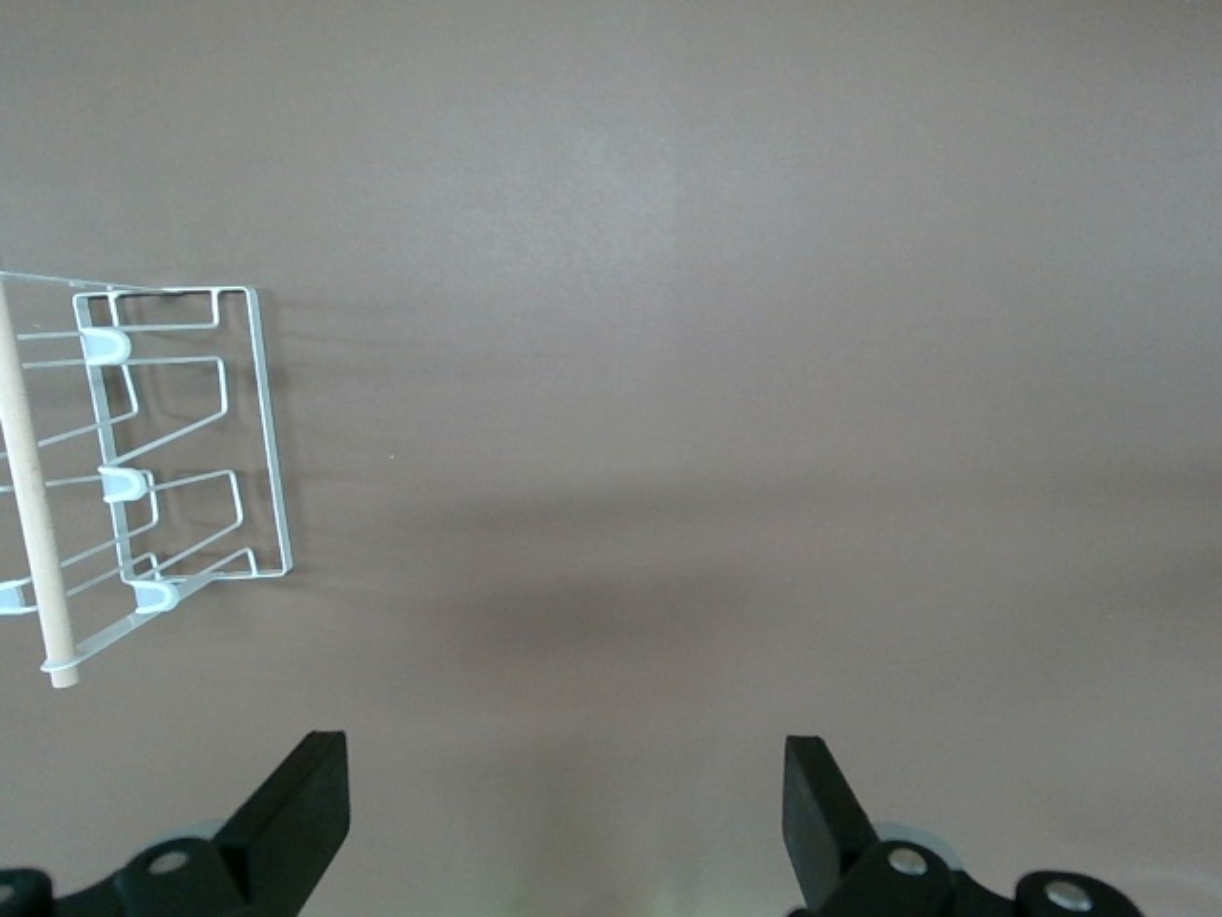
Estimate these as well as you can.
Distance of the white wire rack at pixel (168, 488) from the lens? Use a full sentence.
From the viewpoint of this photo, the white wire rack at pixel (168, 488) is 58.4 cm away.
